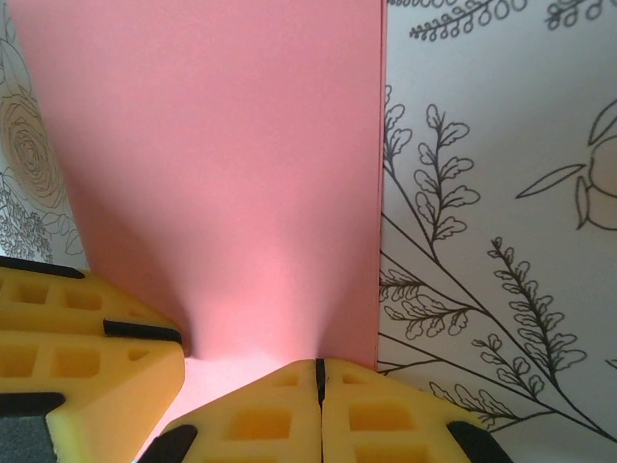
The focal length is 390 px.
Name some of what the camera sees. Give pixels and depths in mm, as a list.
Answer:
- paper (212, 140): 87 mm

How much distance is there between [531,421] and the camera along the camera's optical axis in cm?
7.0

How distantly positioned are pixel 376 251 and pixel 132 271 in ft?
0.268

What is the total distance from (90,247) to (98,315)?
31 millimetres

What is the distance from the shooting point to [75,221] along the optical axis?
0.130 m

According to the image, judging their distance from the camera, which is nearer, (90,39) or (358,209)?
(358,209)

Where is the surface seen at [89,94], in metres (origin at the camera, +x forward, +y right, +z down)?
(0.105, -0.059, -0.037)

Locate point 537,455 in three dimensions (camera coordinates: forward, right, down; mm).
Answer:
(72, 43, 42)

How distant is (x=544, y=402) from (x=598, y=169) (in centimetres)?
4.2

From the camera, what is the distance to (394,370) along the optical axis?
8.3cm

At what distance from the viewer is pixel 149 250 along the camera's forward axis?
0.369 feet

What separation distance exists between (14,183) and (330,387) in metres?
0.145

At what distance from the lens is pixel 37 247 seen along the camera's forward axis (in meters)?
0.156

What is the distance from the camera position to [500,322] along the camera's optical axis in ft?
0.221

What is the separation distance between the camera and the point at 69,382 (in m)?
0.084

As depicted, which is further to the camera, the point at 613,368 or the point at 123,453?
the point at 123,453

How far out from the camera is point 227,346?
10.9cm

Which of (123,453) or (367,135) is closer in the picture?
(367,135)
